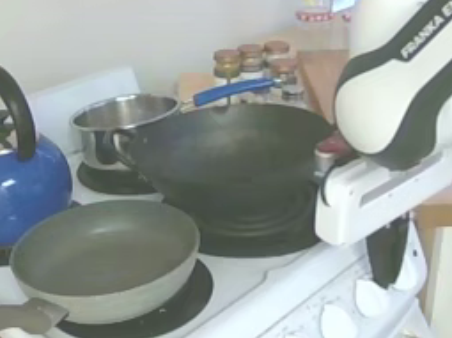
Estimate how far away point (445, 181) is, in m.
0.773
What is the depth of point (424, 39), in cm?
50.5
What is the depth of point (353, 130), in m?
0.572
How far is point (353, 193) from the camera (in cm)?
68.3
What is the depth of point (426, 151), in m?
0.555
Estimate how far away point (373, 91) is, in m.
0.549
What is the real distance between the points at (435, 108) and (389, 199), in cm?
22.1
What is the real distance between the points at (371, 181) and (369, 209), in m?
0.032
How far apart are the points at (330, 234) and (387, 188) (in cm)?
8.1
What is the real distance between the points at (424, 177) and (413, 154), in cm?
21.9
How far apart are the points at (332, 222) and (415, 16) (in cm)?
25.1
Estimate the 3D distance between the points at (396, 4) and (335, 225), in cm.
22.1
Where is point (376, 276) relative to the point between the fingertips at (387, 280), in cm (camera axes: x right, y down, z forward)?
-1.2, -0.4, -0.1
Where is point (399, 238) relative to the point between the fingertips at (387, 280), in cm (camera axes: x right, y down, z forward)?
0.3, -5.3, -3.0
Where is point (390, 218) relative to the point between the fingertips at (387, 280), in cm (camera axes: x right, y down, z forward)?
-1.8, -7.9, -6.2
